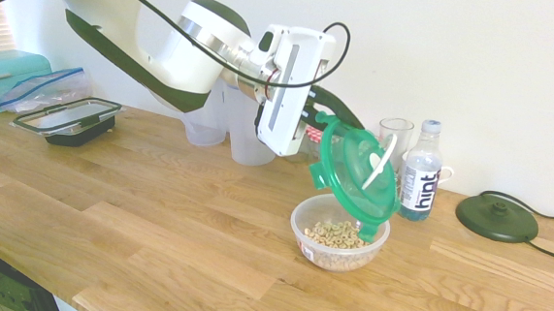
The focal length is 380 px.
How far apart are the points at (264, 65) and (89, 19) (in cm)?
25.5
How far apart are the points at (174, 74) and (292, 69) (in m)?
0.176
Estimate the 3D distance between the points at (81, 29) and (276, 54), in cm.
26.8
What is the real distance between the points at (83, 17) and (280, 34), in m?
0.270
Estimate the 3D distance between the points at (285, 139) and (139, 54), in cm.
24.6
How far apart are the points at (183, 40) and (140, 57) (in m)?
0.101
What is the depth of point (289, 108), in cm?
59.0
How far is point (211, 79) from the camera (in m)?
0.594
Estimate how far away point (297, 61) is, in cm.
56.5
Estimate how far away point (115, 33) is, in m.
0.427
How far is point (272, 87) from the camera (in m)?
0.603
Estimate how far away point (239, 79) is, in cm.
62.2
